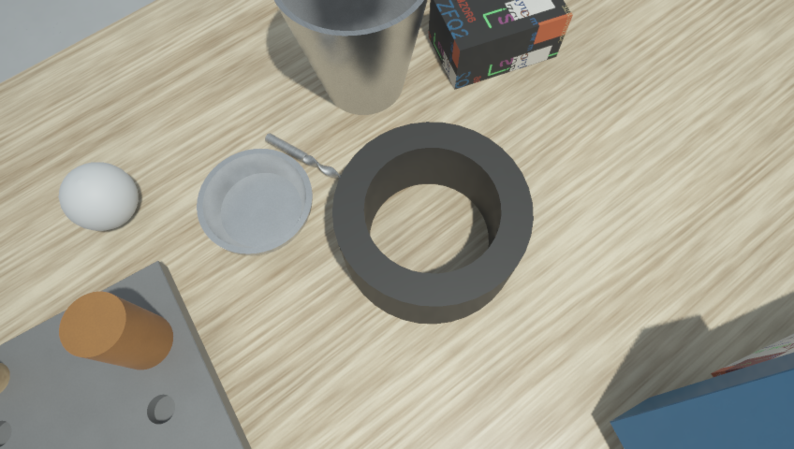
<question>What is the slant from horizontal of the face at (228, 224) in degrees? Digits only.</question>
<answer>1</answer>
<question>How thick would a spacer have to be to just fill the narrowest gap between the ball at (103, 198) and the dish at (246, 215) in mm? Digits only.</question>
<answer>39</answer>
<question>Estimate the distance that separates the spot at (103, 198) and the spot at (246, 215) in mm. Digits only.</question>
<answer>82</answer>
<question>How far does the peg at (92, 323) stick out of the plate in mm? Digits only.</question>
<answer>54</answer>
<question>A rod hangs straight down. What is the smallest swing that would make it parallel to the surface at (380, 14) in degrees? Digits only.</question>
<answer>10</answer>
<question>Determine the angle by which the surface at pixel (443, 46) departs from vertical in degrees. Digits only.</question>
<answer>0</answer>
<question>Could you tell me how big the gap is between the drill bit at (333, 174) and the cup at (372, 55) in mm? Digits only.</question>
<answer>42</answer>
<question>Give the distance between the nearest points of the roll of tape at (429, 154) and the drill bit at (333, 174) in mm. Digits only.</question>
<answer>5</answer>
